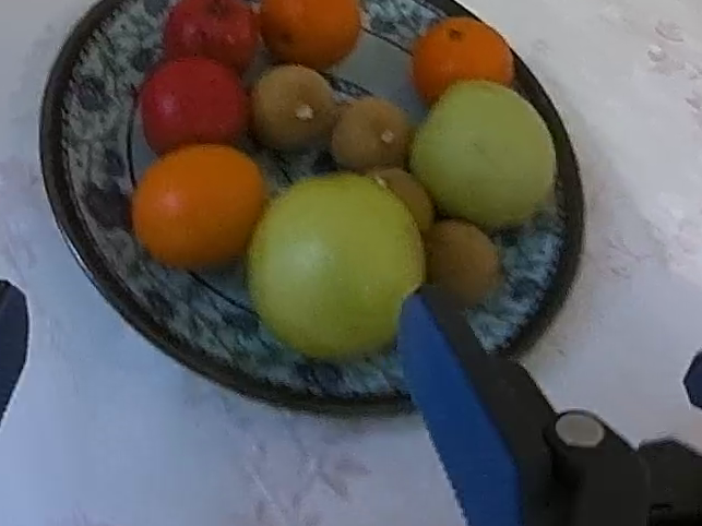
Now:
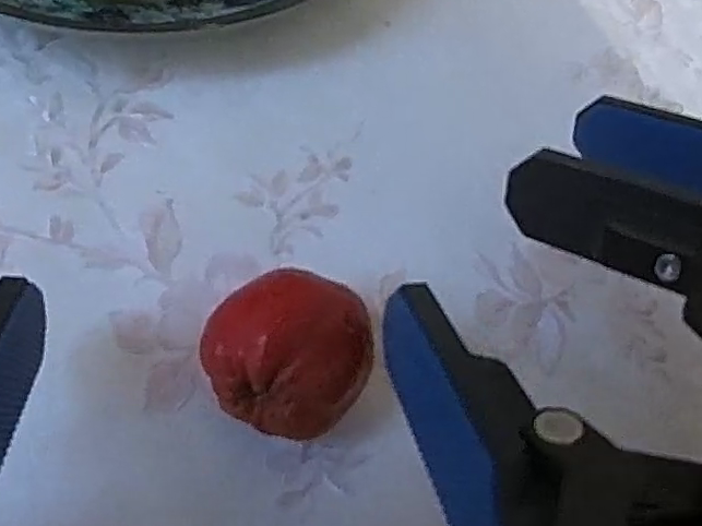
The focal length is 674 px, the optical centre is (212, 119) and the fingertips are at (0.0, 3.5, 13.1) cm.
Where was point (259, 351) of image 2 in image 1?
out of view
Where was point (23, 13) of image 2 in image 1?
[234, 377]
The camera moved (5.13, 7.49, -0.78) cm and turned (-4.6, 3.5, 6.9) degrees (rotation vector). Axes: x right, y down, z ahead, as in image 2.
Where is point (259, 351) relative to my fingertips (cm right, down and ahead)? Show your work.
Same point in image 1: out of view, so can't triangulate
Depth by eye ~ 11.2 cm
Right of the camera = (x - centre x) * depth / focal length = (259 - 212) * 11.2 / 674 = 0.8 cm
Down from the camera = (y - centre y) * depth / focal length = (351 - 119) * 11.2 / 674 = 3.9 cm
Offset = (right, down, depth) - fingertips = (0.8, 3.9, 11.2) - (0.0, 3.5, 13.1) = (0.8, 0.4, -1.9) cm
If I closed now, would that point be between the fingertips? yes
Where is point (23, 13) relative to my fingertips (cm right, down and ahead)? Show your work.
Same point in image 1: (234, 377)
Lens distortion: small
With the camera's turn undone = (234, 377) rotated by (4.6, -3.5, -6.9) degrees = (220, 315)
Shift in y = 315 - 13 = 302 px
Pixels from centre = 315 - 119 = 196 px
Depth = (focal length * move down - pixels from centre * move ahead) / shift = (674 * 7.49 - 196 * (-0.78)) / 302 = (5048.26 - (-152.88)) / 302 = 5201.14 / 302 = 17.2 cm
Right of the camera ~ -5.0 cm
Down from the camera ~ -2.8 cm
Offset = (right, down, depth) - fingertips = (-5.0, -2.8, 17.2) - (0.0, 3.5, 13.1) = (-5.0, -6.3, 4.1) cm
If I closed now, would that point be between the fingertips? no
